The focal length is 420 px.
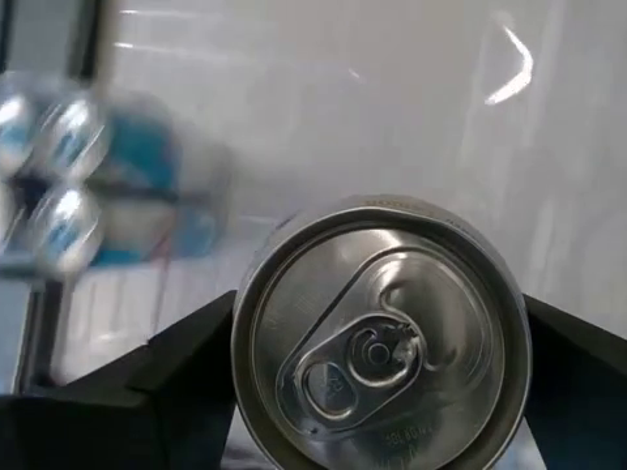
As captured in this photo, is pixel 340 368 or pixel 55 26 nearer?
pixel 340 368

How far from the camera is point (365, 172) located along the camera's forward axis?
34.4 cm

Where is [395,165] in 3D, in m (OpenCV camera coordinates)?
(0.066, -0.056, 0.336)

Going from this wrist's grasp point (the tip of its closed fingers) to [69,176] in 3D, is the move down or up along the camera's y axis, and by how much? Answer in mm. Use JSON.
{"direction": "up", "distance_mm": 54}

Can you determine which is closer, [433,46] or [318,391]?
[318,391]

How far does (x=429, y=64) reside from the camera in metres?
0.326

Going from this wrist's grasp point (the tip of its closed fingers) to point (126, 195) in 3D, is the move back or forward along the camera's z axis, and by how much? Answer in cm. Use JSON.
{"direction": "forward", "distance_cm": 17.0}

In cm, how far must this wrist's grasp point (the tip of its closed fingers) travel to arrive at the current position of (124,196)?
22.3

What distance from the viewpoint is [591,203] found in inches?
11.46

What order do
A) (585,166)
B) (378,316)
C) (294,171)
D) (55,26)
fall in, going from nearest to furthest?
(378,316) → (585,166) → (294,171) → (55,26)

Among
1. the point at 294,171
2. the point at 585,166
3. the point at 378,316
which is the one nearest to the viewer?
the point at 378,316

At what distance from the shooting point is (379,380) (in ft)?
0.243

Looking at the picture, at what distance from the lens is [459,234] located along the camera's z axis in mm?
75

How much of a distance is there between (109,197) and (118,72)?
0.213m

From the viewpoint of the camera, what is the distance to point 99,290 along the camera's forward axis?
43.0 cm

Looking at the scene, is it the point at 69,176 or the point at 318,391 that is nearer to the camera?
the point at 318,391

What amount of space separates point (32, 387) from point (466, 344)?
20.31 inches

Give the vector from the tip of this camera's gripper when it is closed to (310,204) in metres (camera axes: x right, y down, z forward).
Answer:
(-0.019, -0.046, 0.251)

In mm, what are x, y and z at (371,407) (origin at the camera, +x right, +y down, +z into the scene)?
(10, 31, 75)

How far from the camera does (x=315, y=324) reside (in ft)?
0.254

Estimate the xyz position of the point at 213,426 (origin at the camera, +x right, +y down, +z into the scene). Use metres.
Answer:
(-0.019, 0.037, 0.083)

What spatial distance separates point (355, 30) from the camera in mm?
344

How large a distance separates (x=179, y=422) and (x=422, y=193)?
0.946ft

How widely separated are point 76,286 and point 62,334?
0.177ft

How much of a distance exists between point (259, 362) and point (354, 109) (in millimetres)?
297

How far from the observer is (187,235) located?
13.76 inches
